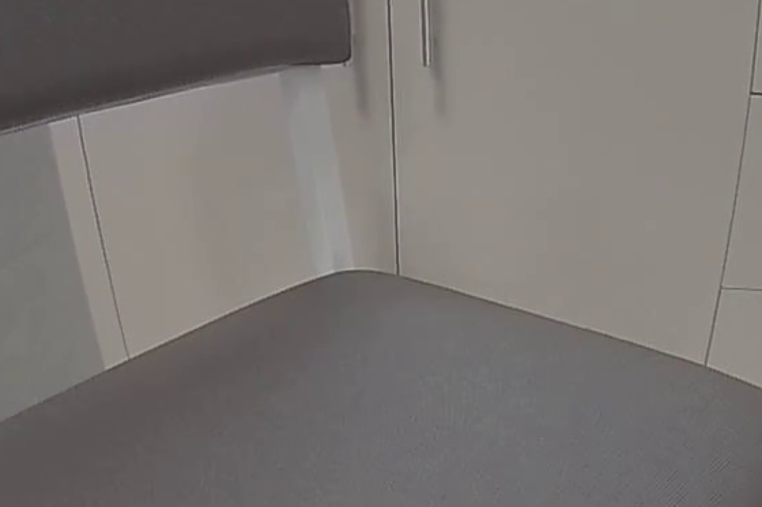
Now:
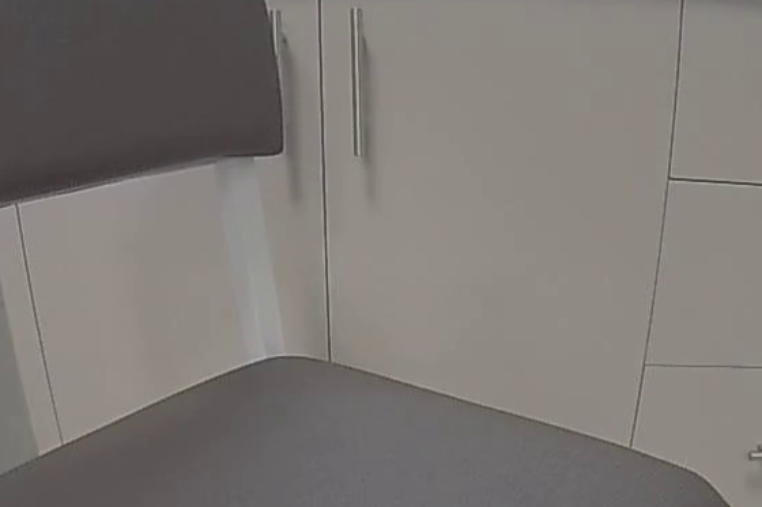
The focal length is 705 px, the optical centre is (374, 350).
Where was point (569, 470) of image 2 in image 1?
[648, 388]
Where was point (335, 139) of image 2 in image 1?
[403, 50]
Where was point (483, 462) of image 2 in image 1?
[559, 378]
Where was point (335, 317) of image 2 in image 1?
[405, 230]
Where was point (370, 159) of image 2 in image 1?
[440, 70]
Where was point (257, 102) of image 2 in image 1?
[322, 8]
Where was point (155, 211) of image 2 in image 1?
[220, 127]
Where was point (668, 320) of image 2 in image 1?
[747, 241]
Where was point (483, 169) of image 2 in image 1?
[557, 80]
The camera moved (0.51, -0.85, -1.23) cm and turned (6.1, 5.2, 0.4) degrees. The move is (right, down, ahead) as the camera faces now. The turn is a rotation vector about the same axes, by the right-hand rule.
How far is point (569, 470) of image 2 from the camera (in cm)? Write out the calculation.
Same point in image 1: (648, 388)
Lens distortion: too large to triangulate
Depth ≈ 40.0 cm
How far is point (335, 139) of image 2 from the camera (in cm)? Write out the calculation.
Same point in image 1: (403, 50)
Lens distortion: too large to triangulate
Depth ≈ 74.0 cm
